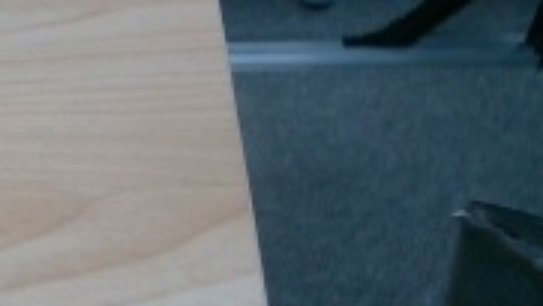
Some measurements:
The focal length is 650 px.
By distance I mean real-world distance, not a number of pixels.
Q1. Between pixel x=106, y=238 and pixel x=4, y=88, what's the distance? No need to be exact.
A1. Somewhere around 7 cm.

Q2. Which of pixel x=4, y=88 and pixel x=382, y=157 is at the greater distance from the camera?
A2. Pixel x=382, y=157 is further away.

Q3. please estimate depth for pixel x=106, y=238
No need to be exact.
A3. It's 16 cm away.

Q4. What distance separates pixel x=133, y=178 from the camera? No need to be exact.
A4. The camera is 17 cm from pixel x=133, y=178.

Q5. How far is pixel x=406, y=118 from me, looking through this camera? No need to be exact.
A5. It's roughly 125 cm from the lens.

